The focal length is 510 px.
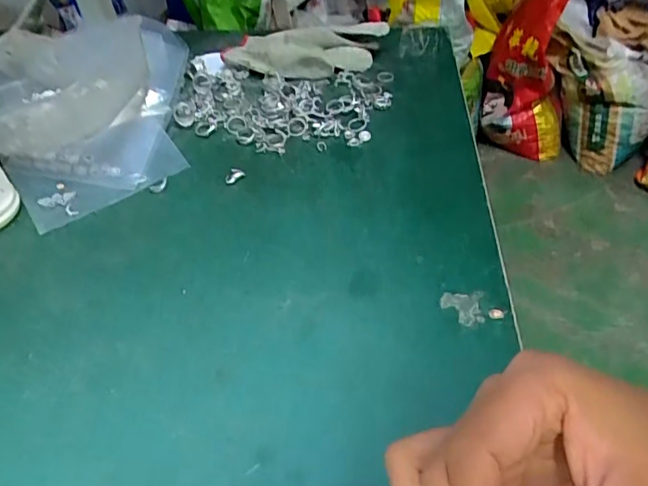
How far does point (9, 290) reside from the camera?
410mm

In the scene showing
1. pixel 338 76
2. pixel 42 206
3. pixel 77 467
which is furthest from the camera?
pixel 338 76

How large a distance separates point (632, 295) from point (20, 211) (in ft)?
4.38

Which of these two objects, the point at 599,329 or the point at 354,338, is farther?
the point at 599,329

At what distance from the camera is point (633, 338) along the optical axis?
118.9cm

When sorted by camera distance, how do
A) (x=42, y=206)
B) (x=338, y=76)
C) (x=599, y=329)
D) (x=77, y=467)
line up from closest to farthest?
(x=77, y=467), (x=42, y=206), (x=338, y=76), (x=599, y=329)

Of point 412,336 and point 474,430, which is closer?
point 474,430

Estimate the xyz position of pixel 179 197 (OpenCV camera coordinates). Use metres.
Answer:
(-0.137, -0.043, 0.482)

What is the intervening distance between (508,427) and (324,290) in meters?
0.25

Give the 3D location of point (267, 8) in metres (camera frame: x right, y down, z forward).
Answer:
(-0.167, -0.690, 1.498)

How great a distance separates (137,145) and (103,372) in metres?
0.25

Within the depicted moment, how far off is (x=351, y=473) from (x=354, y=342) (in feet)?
0.30

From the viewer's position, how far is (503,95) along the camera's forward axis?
1622mm

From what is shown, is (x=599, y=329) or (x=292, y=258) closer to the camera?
(x=292, y=258)

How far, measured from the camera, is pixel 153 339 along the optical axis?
0.38 metres

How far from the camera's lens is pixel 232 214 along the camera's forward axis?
0.46m

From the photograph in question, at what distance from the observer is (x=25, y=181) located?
491 mm

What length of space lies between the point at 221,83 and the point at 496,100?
125.6 cm

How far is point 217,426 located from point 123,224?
0.22 m

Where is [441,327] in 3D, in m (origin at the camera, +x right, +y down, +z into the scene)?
(0.086, 0.062, 0.375)

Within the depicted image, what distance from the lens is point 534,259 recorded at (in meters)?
1.35

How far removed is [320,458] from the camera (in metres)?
0.31

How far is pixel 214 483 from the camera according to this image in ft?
1.00
